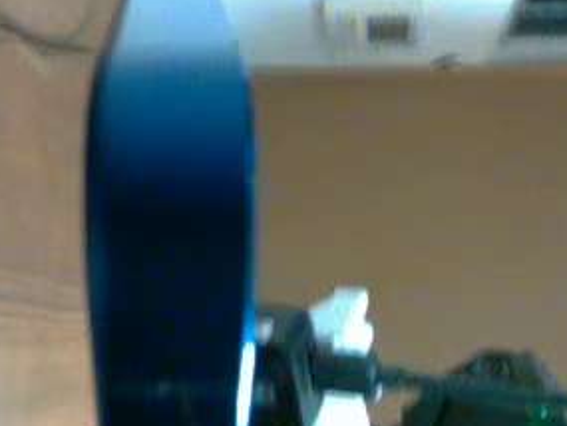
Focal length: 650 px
**Question:** Estimate depth: the spot at (388, 347).
[a] 0.44 meters
[b] 0.94 meters
[c] 0.21 meters
**Answer:** b

**Question:** Of the spot at (566, 277) and the spot at (221, 30), which lies nearer to the camera?
[a] the spot at (566, 277)
[b] the spot at (221, 30)
**Answer:** b

**Question:** At what distance from the camera does the spot at (534, 319) appear?
[a] 2.92 meters
[b] 0.93 meters
[c] 1.65 meters
**Answer:** b

**Question:** Depth to the spot at (532, 158), please.
[a] 1.80 meters
[b] 0.98 meters
**Answer:** b

